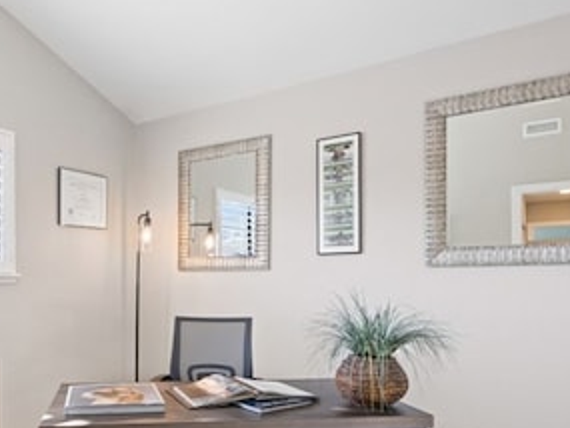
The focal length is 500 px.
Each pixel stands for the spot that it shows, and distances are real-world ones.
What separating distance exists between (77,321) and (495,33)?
9.78 feet

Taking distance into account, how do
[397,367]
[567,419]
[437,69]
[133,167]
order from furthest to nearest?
[133,167] > [437,69] > [567,419] > [397,367]

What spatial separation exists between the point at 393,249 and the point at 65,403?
6.98ft

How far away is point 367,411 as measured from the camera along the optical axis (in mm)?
1674

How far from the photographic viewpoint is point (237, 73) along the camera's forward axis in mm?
3485

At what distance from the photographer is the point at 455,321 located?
116 inches

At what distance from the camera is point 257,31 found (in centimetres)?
316

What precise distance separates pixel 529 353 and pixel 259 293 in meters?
1.52

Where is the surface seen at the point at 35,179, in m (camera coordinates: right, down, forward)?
(-1.64, -0.24, 3.07)

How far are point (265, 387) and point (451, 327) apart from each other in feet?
4.70

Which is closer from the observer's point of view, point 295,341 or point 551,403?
point 551,403

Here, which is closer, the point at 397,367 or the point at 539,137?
the point at 397,367

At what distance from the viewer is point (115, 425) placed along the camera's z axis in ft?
4.38

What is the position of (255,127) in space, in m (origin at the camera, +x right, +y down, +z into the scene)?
(-0.25, -0.57, 3.63)

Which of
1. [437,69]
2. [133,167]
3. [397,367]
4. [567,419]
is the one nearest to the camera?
[397,367]

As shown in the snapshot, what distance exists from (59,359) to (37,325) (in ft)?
1.04

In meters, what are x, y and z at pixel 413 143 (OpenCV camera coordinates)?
(0.65, -0.36, 3.18)

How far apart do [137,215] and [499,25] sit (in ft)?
8.31

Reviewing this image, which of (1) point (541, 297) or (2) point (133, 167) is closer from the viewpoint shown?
(1) point (541, 297)

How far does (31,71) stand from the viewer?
10.3 ft

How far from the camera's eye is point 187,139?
383 cm

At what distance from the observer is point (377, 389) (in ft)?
5.53

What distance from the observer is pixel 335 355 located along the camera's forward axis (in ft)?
9.28
